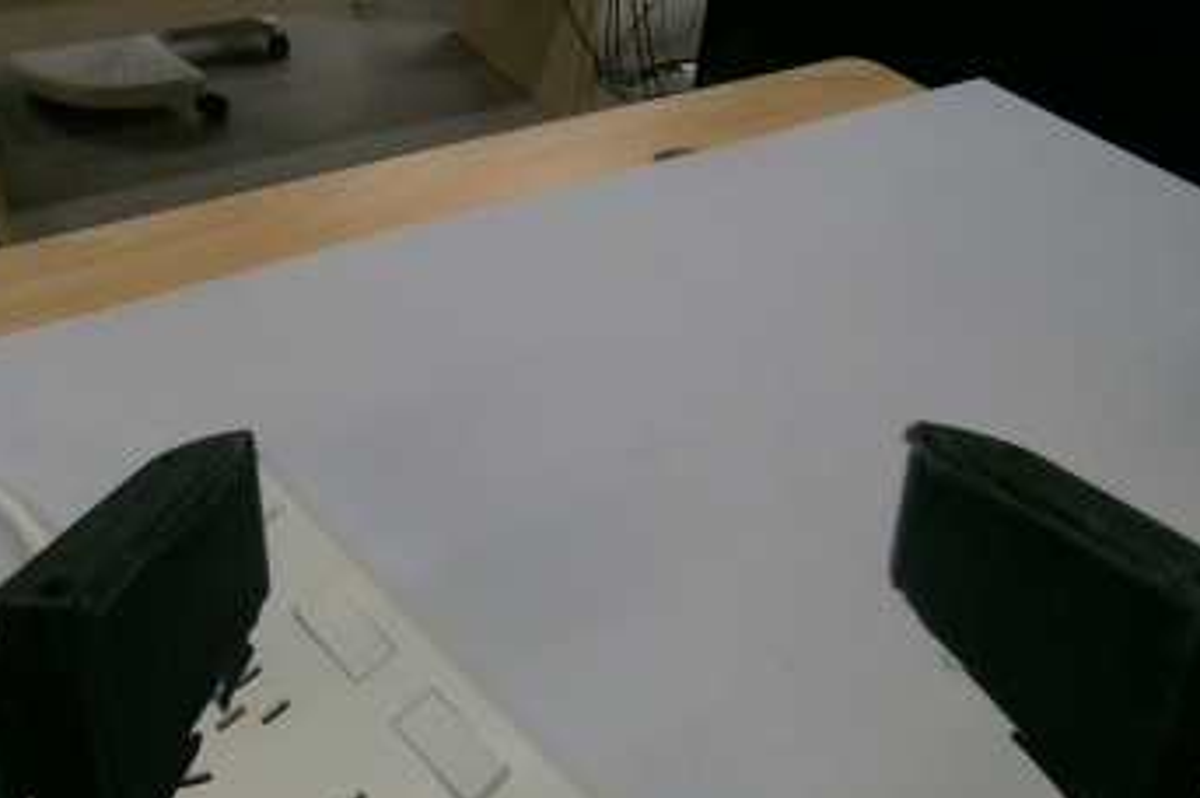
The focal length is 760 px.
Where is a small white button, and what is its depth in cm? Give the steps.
Location: (456, 750)
Edges: (411, 708), (492, 790)
Span in pixels = sqrt((492 - 411)^2 + (790 - 708)^2) = 115 px
True span ≈ 2.9 cm
Distance from the camera = focal length * true span / span in pixels = 760 * 2.9 / 115 = 19.2 cm
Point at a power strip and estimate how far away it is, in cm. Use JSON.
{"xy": [362, 747], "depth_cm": 18.9}
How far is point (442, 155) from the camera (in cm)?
46.4
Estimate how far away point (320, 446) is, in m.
0.285
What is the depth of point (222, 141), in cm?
154.6
